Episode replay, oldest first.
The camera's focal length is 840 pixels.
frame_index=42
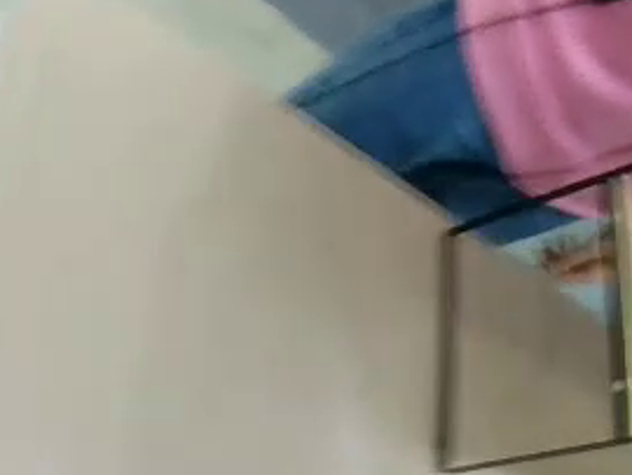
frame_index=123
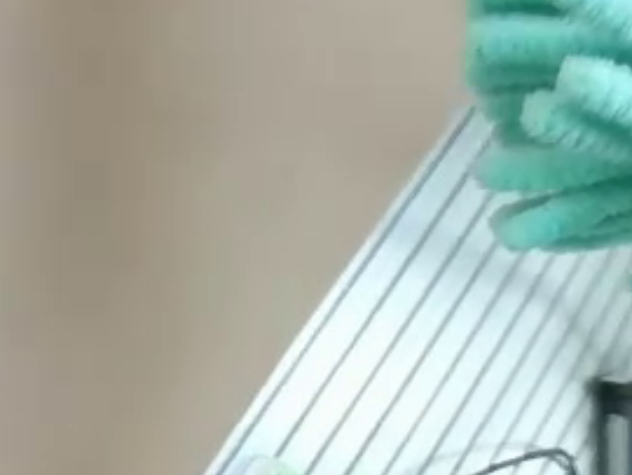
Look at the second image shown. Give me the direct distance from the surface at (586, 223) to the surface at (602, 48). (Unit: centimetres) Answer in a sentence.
It comes to 3.0 cm.
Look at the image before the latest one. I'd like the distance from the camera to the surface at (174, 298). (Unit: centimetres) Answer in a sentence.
I'd estimate 55.2 cm.
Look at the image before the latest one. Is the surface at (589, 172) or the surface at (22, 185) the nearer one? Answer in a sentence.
The surface at (22, 185) is closest.
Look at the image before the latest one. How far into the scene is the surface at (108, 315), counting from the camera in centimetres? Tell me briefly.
About 50.8 cm.
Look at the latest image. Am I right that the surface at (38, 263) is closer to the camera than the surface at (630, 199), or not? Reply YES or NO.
NO.
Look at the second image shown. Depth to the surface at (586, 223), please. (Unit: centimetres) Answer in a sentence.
The depth is 14.0 cm.
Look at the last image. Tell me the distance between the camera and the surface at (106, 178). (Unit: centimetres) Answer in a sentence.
The surface at (106, 178) sits about 44.8 cm away.
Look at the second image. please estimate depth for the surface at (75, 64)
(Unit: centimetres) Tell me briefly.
Somewhere near 44.2 cm.
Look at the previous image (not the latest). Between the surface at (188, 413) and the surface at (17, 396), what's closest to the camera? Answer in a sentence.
That's the surface at (17, 396).
